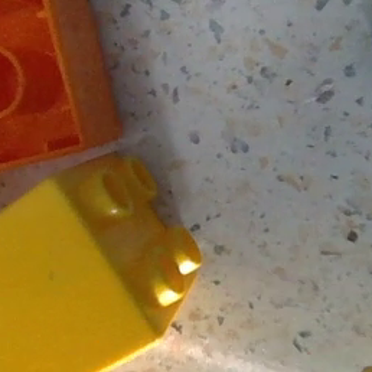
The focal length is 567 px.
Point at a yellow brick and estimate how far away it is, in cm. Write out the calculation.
Pixel: (51, 297)
Opposite edges: (8, 206), (115, 366)
Size in pixels = sqrt((115 - 8)^2 + (366 - 206)^2) = 192 px
Physical size ≈ 3.1 cm
Depth = focal length * physical size / size in pixels = 567 * 3.1 / 192 = 9.2 cm
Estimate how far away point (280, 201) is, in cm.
11.0
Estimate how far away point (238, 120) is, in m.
0.109
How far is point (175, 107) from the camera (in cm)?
11.3
